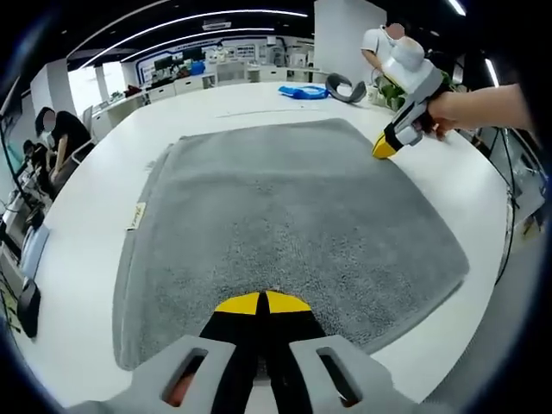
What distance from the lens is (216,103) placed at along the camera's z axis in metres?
0.506

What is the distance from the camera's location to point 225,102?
50.6cm

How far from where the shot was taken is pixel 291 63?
8.761 feet

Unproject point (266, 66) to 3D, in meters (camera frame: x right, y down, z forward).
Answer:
(-0.044, -2.205, 2.190)

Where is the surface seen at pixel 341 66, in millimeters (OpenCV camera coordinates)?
(1203, -2383, 2173)

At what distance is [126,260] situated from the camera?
0.131 m

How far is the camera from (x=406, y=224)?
15.7 centimetres

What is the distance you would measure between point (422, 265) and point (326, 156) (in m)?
0.184

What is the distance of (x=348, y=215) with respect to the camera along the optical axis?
0.164 meters

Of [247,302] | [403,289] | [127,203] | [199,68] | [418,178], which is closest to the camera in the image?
[247,302]

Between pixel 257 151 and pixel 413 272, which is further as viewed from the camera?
pixel 257 151

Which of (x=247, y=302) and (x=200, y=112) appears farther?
(x=200, y=112)

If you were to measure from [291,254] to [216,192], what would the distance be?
0.099m

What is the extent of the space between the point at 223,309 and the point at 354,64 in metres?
3.486

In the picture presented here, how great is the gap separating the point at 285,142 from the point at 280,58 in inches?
140.01

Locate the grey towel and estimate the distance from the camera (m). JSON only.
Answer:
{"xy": [285, 207], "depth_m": 0.169}

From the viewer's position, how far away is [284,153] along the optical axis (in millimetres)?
241

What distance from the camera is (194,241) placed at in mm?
144
